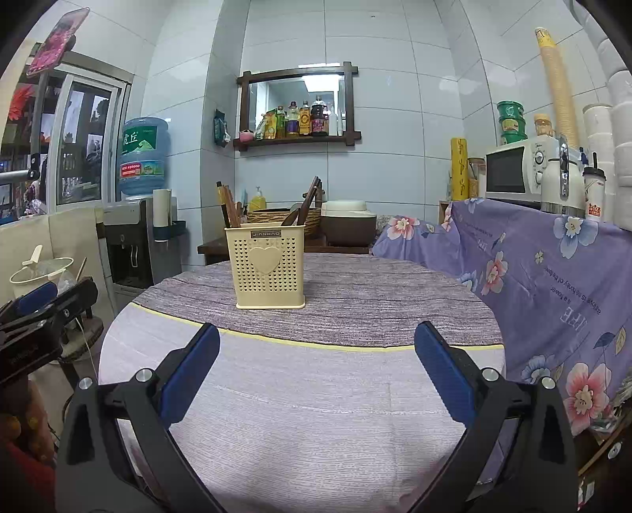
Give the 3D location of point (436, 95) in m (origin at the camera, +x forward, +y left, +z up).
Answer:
(1.169, -0.768, 1.021)

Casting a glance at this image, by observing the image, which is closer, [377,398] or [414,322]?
[377,398]

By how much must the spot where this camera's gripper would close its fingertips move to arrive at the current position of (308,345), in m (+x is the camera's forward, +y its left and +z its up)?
(0.201, 0.013, -0.092)

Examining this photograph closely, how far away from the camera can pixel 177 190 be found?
42.64 inches

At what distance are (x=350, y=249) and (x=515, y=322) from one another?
686 mm

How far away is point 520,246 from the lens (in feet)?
1.864

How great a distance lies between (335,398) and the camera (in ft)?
0.738

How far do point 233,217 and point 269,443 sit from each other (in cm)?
39.4

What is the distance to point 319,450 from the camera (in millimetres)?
159

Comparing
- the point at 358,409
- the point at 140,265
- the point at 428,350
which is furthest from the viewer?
the point at 140,265

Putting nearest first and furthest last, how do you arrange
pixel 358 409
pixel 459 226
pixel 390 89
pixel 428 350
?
pixel 428 350 → pixel 358 409 → pixel 459 226 → pixel 390 89

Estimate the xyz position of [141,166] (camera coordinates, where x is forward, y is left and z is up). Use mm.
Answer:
(855, 811, 411)

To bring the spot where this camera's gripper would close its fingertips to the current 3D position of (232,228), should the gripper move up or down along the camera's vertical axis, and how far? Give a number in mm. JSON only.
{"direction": "up", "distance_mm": 82}

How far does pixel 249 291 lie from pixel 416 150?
1318 millimetres

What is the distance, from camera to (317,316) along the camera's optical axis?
0.416 m

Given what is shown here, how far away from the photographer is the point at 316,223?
3.706ft

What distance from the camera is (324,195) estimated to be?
1.412m

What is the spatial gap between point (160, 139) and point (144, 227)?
448 mm

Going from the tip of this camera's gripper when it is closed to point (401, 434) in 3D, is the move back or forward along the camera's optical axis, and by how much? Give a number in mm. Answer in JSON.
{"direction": "forward", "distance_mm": 38}

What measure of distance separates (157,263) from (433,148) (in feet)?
5.401

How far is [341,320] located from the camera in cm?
39.7

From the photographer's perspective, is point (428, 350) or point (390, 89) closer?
point (428, 350)

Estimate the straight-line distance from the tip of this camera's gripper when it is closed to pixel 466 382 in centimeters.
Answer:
8.4

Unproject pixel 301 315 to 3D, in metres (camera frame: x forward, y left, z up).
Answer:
(0.420, 0.028, -0.107)

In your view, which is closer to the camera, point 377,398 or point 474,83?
point 377,398

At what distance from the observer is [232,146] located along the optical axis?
53.51 inches

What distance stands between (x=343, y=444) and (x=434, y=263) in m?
0.869
